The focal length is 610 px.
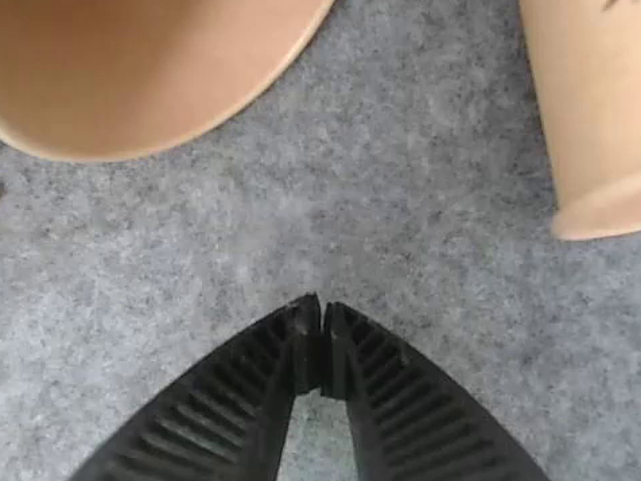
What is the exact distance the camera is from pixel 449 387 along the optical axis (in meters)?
0.101

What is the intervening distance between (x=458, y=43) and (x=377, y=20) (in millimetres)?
19

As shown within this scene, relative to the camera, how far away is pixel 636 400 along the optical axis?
0.127 metres

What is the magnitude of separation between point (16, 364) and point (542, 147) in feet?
0.421

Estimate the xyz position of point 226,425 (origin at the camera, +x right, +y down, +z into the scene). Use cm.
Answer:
(-1.4, 2.8, 9.5)

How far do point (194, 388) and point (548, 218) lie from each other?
8.2cm

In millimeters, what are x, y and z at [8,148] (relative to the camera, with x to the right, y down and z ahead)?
(-73, -22, 150)

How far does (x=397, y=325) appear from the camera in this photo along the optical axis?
0.438ft

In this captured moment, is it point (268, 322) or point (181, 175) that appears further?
point (181, 175)

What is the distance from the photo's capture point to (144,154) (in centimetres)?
13.1

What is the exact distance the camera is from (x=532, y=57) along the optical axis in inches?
4.10

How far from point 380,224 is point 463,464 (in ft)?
0.200

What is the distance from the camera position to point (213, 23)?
137 mm

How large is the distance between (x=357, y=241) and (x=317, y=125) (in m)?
0.028

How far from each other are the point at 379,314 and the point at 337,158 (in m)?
0.036

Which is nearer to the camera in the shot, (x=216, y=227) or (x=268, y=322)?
(x=268, y=322)

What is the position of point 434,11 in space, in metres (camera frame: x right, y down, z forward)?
(0.026, -0.052, 0.136)

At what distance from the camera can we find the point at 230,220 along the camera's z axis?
139 millimetres

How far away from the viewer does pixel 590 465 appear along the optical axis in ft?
0.418

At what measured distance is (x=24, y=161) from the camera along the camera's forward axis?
149 millimetres
